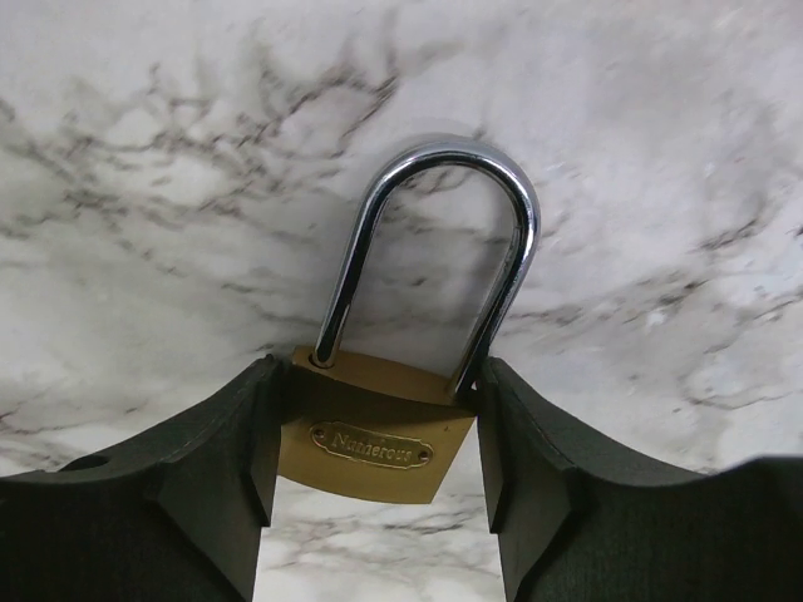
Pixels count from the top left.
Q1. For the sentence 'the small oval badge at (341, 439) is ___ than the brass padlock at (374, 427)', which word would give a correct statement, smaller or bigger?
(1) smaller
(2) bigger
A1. (1)

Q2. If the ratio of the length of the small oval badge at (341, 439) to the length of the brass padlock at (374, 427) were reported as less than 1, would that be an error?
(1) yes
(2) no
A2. (2)

